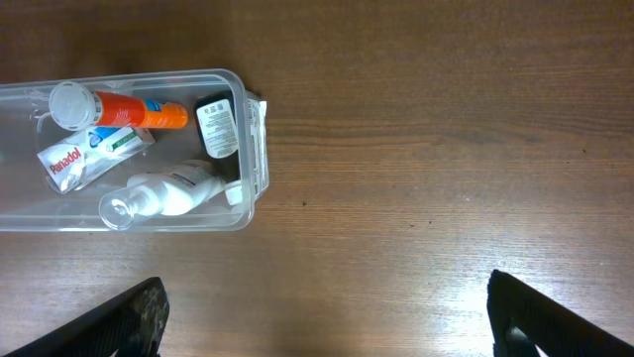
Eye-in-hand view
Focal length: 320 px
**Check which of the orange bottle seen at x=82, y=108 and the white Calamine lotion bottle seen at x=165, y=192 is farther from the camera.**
the white Calamine lotion bottle

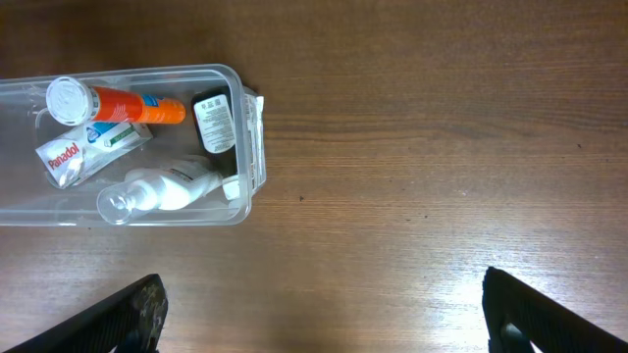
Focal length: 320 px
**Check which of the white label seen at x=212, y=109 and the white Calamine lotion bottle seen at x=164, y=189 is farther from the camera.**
the white label

